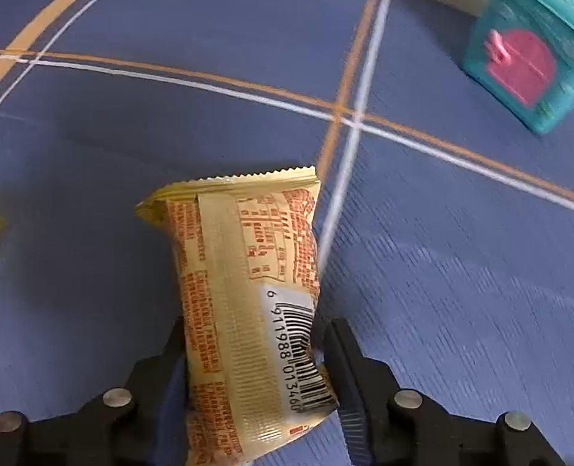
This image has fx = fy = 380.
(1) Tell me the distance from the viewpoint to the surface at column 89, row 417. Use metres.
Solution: The surface at column 89, row 417 has a depth from the camera of 0.062 m.
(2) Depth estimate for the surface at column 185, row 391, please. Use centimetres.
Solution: The surface at column 185, row 391 lies at roughly 9.0 cm from the camera.
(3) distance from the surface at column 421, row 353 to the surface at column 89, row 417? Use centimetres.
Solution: The real-world distance between the surface at column 421, row 353 and the surface at column 89, row 417 is approximately 11.7 cm.
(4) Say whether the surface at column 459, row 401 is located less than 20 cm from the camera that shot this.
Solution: yes
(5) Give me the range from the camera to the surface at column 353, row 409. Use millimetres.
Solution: The surface at column 353, row 409 has a depth from the camera of 79 mm.
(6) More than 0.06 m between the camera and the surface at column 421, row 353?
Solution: yes
